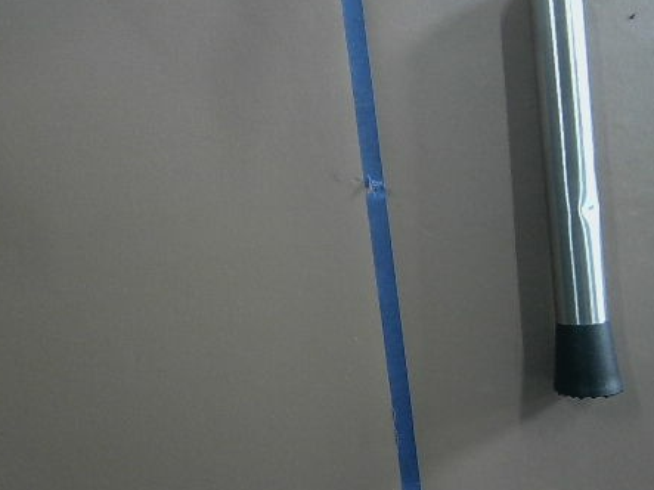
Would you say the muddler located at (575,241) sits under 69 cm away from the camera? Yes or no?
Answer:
Yes.
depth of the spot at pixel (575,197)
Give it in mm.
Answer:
The distance between the lens and the spot at pixel (575,197) is 327 mm.
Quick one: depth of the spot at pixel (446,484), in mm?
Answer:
The range from the camera to the spot at pixel (446,484) is 357 mm.
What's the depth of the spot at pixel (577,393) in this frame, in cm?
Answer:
Measured from the camera, the spot at pixel (577,393) is 32.9 cm away.
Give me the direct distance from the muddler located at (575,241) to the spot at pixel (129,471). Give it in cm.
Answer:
The distance separating the muddler located at (575,241) and the spot at pixel (129,471) is roughly 25.3 cm.
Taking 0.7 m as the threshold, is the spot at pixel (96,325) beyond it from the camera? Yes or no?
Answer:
No.
